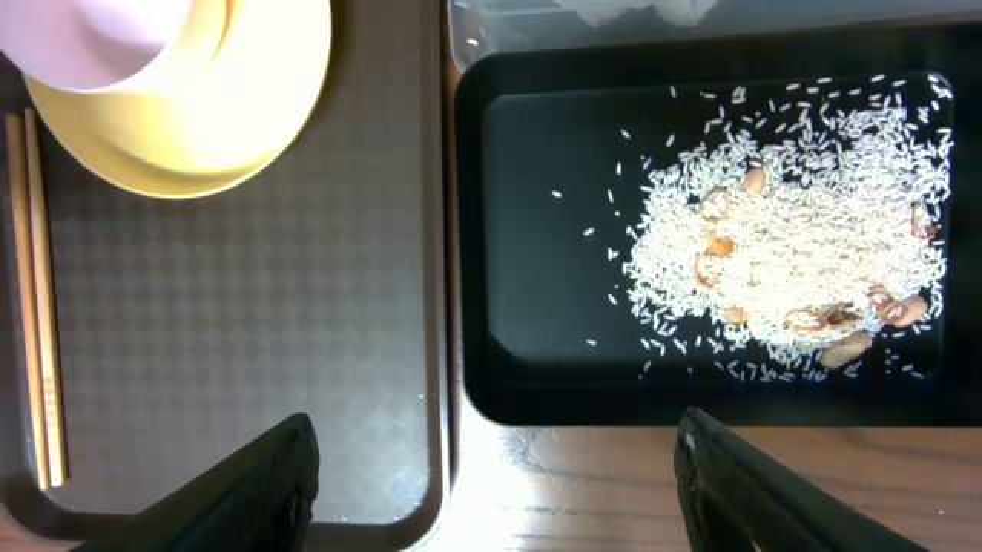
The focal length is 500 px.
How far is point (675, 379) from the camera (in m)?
0.285
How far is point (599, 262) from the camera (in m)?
0.283
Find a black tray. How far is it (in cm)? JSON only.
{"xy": [543, 100], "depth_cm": 27.8}
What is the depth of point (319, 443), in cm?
30.9
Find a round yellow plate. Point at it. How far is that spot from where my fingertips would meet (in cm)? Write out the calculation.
Where the fingertips would meet: pixel (485, 456), depth ≈ 9.5 cm
Round yellow plate: pixel (175, 144), depth ≈ 29.7 cm
Forward = object depth - fingertip depth = 29.7 - 9.5 = 20.2 cm
Right of the fingertips ≈ -18.6 cm
Down from the fingertips ≈ -11.2 cm
Distance = √(forward² + right² + down²) = √(20.2² + (-18.6)² + (-11.2)²) = 29.7 cm
